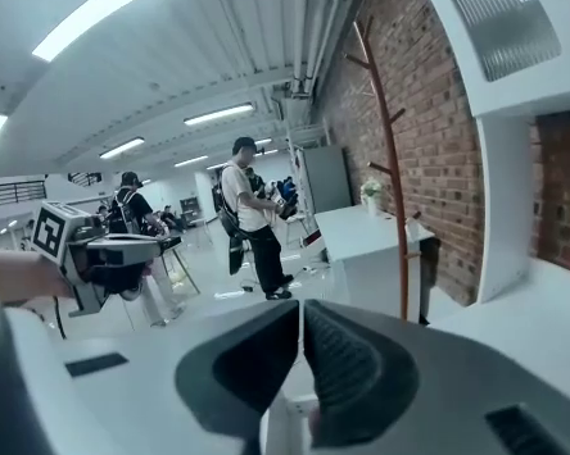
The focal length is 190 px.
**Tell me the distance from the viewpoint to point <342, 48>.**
About 4.5 feet

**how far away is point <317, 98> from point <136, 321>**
About 13.7 feet

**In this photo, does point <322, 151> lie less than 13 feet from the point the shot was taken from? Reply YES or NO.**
YES

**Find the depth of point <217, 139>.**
About 12.2 feet

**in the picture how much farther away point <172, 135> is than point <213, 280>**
About 2.8 feet

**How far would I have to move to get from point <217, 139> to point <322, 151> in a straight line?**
About 8.4 feet

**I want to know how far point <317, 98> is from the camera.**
About 9.4 feet

